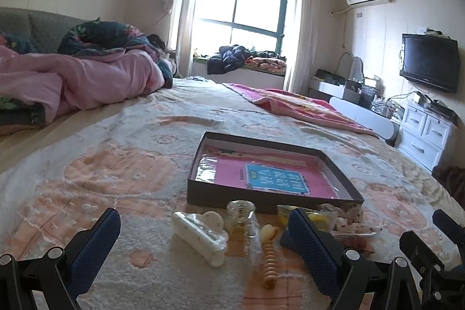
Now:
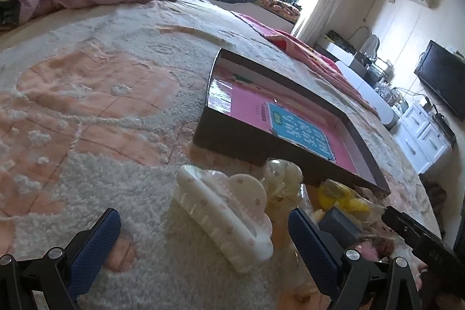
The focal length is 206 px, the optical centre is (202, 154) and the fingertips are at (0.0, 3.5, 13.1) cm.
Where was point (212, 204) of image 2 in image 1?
[189, 227]
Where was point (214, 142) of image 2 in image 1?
[200, 200]
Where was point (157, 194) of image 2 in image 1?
[164, 231]
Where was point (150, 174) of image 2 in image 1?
[160, 222]
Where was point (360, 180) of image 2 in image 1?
[328, 200]
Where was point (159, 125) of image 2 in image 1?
[165, 195]
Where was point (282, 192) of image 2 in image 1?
[240, 219]
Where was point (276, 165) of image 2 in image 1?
[233, 204]
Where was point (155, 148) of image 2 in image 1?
[163, 209]
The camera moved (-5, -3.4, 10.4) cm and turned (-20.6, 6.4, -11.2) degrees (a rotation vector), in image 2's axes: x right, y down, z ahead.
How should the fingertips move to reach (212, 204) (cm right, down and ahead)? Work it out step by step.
Match in image 1: (189, 227)
Lens distortion: too large to triangulate
Estimated depth ≈ 11.6 cm
Right of the camera = (x − centre x) × depth / focal length = (212 − 202) × 11.6 / 206 = 0.6 cm
Down from the camera = (y − centre y) × depth / focal length = (204 − 154) × 11.6 / 206 = 2.8 cm
Offset = (right, down, depth) − fingertips = (0.6, 2.8, 11.6) − (0.0, 3.5, 13.1) = (0.6, -0.7, -1.5) cm
Would closing now pinch that exact spot? maybe
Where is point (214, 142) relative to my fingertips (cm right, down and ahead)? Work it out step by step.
Match in image 1: (200, 200)
Lens distortion: small
Without the rotation = (200, 200) rotated by (20.6, -6.4, 11.2) degrees = (175, 122)
Disparity in x = 175 − 214 = -39 px
Pixels from centre = 175 − 202 = -27 px
Depth = (focal length × move right − pixels from centre × move ahead) / disparity = (206 × (-5) − (-27) × 10.4) / (-39) = (-1030 − (-280.8)) / (-39) = -749.2 / (-39) = 19.2 cm
Right of the camera = (x − centre x) × depth / focal length = (214 − 202) × 19.2 / 206 = 1.1 cm
Down from the camera = (y − centre y) × depth / focal length = (142 − 154) × 19.2 / 206 = -1.1 cm
Offset = (right, down, depth) − fingertips = (1.1, -1.1, 19.2) − (0.0, 3.5, 13.1) = (1.1, -4.6, 6.1) cm
Would closing now pinch that exact spot? no
